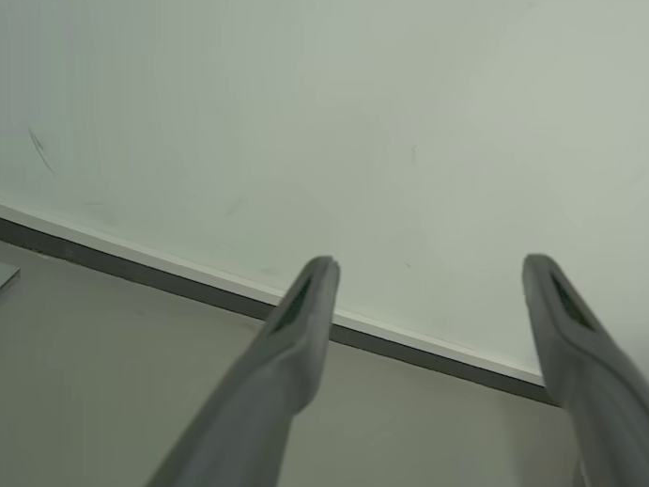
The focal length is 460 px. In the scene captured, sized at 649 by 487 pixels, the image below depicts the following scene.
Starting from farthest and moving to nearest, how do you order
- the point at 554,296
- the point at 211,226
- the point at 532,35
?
the point at 211,226 > the point at 532,35 > the point at 554,296

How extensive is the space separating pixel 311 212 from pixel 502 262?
315 millimetres

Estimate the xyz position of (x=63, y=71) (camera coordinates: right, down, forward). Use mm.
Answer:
(-324, -217, 635)

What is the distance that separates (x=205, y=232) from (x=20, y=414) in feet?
1.012

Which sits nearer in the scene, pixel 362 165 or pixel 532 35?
pixel 532 35

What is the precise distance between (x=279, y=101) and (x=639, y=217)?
563 mm

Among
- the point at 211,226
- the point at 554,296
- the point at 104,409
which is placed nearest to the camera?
the point at 554,296

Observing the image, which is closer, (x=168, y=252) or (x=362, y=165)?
(x=362, y=165)

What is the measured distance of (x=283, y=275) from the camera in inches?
30.17

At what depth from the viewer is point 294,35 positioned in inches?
22.42

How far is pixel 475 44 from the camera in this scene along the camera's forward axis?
0.542m

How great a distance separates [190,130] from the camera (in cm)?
65.4

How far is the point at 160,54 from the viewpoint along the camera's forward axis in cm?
60.6

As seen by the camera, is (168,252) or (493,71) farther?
(168,252)

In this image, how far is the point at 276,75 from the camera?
0.599 metres

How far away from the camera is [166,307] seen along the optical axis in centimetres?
78.1

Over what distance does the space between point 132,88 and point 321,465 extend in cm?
55.6

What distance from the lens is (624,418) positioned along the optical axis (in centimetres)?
6.1

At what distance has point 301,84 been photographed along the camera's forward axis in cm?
60.0

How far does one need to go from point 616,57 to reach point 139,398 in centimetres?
76.0

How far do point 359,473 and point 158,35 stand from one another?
628 mm

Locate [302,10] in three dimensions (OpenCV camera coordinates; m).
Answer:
(-0.025, -0.279, 0.554)

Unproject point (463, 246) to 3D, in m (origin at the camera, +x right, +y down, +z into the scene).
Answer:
(0.219, 0.005, 0.700)
